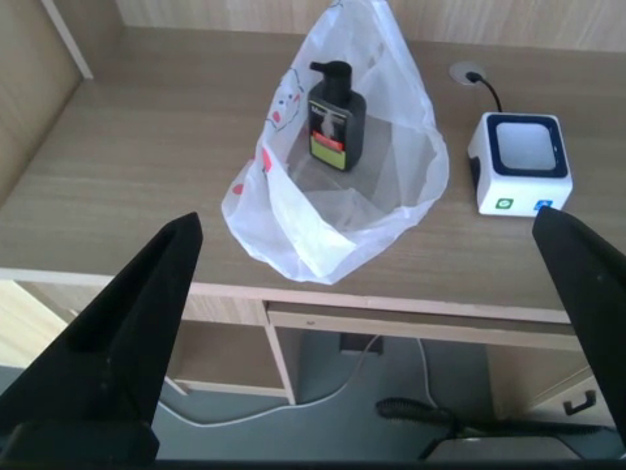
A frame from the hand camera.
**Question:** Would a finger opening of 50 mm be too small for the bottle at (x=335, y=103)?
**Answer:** Yes.

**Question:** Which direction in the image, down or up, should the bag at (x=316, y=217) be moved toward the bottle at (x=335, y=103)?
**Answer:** Up.

